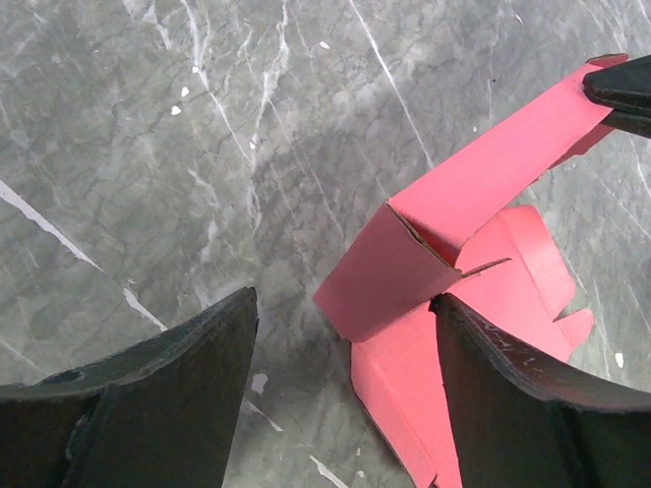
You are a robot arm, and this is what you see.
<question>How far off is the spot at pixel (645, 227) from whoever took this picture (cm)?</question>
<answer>~33.1cm</answer>
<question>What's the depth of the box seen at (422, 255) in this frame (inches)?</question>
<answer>~4.5in</answer>
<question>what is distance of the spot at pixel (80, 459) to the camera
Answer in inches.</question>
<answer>~2.4in</answer>
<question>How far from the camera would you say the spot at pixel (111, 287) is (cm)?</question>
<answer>~16.9cm</answer>
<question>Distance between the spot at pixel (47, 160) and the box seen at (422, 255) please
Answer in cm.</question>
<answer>~14.6cm</answer>
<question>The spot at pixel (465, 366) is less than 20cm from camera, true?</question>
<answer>yes</answer>
